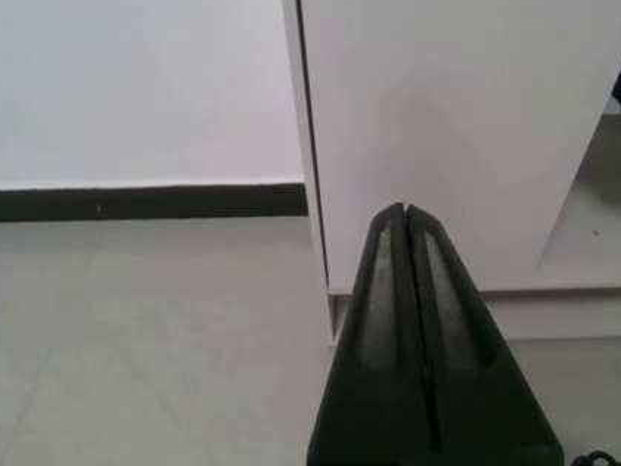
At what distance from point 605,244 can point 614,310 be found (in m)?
0.123

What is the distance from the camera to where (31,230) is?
2.471ft

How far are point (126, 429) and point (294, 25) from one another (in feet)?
1.559

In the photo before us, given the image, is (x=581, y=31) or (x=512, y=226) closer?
(x=581, y=31)

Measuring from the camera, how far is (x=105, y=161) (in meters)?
0.685

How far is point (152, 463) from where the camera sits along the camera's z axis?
533 millimetres

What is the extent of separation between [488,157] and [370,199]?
0.100 metres

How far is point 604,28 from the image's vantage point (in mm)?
286

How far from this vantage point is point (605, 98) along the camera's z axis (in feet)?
1.050

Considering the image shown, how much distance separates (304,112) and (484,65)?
0.124 metres

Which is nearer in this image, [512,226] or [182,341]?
[512,226]

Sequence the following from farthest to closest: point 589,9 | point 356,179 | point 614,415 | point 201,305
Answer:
point 201,305
point 614,415
point 356,179
point 589,9

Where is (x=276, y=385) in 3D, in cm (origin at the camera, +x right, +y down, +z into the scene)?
(-3.9, 17.9, 57.2)

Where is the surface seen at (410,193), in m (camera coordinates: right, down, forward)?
(0.082, -0.032, 0.392)

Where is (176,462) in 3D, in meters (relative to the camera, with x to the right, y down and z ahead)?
(-0.142, 0.246, 0.531)

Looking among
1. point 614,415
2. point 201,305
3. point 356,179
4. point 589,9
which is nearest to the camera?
point 589,9

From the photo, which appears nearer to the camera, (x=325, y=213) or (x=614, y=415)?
(x=325, y=213)

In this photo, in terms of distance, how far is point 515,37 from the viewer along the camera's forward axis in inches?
11.55

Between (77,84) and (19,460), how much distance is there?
1.398ft

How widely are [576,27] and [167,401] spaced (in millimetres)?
543

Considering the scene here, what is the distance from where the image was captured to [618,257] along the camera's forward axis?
494 mm

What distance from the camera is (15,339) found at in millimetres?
644

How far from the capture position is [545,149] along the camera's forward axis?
0.354 meters
